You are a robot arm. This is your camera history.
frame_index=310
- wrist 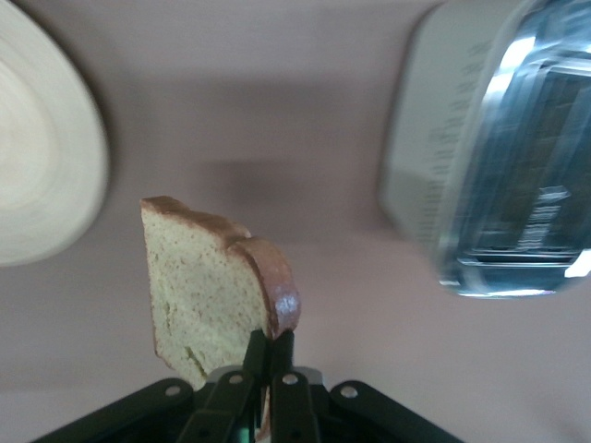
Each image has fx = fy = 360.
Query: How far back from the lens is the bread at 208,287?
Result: 171 mm.
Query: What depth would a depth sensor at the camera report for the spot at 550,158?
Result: 272 mm.
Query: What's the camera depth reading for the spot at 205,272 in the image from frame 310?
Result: 171 mm.
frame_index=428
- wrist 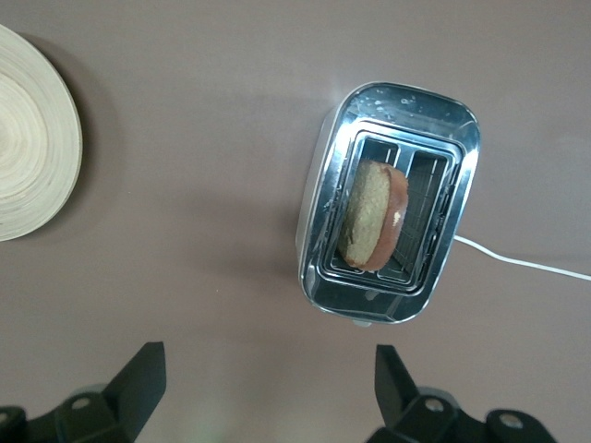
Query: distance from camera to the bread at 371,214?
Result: 343 mm.
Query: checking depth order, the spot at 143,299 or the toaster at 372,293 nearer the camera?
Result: The toaster at 372,293.
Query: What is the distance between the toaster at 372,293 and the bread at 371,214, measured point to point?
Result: 95 mm.
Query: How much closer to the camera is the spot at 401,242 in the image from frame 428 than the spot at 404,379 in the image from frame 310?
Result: 228 mm.
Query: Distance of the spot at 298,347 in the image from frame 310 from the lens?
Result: 587 mm.
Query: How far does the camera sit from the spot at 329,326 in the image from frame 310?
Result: 573 mm.
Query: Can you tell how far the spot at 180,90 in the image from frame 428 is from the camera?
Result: 508 mm.
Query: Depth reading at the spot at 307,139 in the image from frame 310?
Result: 425 mm.
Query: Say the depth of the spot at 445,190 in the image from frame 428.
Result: 367 mm.
